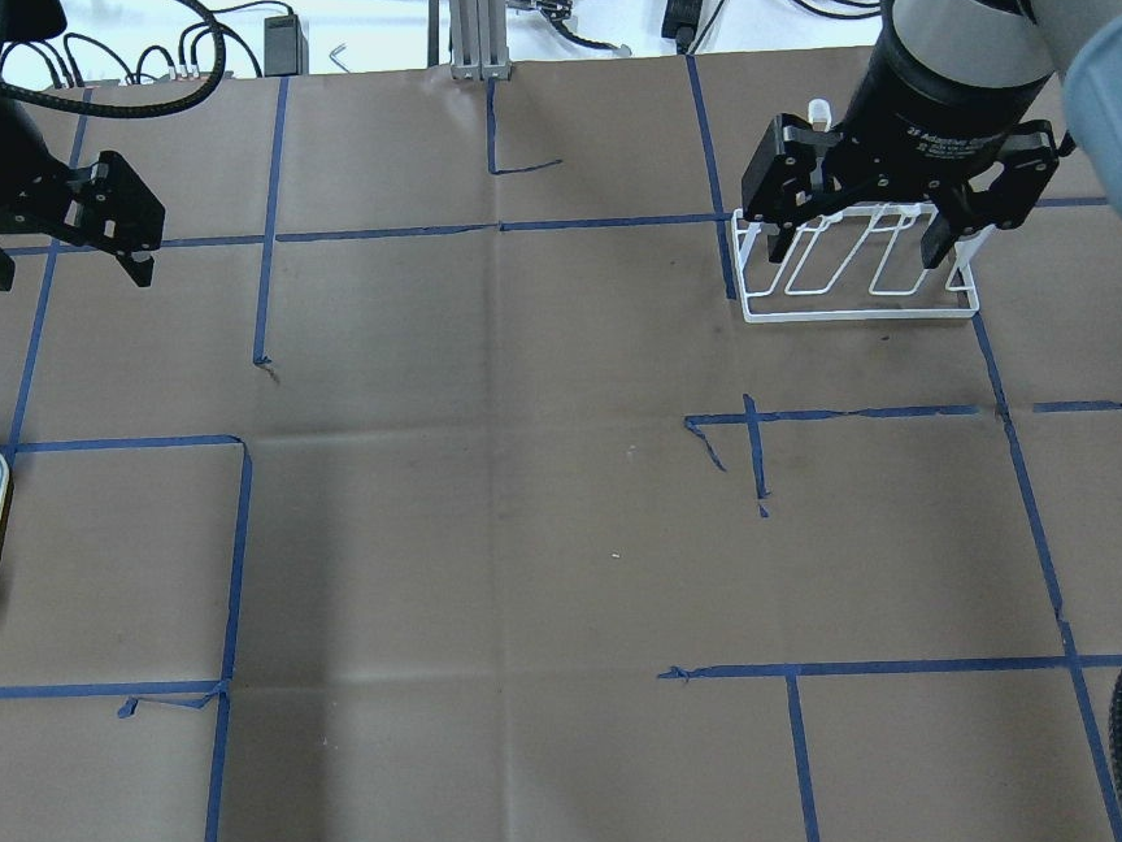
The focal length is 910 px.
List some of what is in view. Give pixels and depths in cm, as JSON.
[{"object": "aluminium frame post", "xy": [478, 48], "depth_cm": 102.9}, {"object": "white wire cup rack", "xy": [857, 264], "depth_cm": 93.7}]
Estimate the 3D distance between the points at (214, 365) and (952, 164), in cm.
71.2
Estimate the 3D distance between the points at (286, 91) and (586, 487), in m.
0.615
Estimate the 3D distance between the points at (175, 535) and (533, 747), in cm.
38.6
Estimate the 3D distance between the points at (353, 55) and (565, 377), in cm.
60.2
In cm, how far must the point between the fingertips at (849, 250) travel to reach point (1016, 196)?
9.6
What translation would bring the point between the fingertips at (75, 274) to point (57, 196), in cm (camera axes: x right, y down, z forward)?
3.1, -2.5, -9.2
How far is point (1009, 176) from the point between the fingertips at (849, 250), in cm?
10.1
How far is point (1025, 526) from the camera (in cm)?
81.7
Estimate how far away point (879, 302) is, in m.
0.912
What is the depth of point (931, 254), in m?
0.543
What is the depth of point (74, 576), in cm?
84.6
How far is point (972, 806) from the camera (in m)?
0.725
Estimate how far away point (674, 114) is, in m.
1.034
